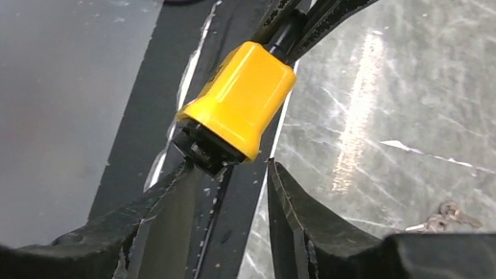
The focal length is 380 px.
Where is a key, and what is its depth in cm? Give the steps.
Location: (450, 210)
Endpoints: (442, 205), (476, 227)
Size in pixels = √((476 - 442)² + (227 - 205)²) = 40 px
True size ≈ 3.7 cm
Depth = focal length × true size / size in pixels = 380 × 3.7 / 40 = 35.1 cm
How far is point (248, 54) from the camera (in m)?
0.125
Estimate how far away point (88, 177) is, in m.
0.371
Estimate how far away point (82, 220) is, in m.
0.361
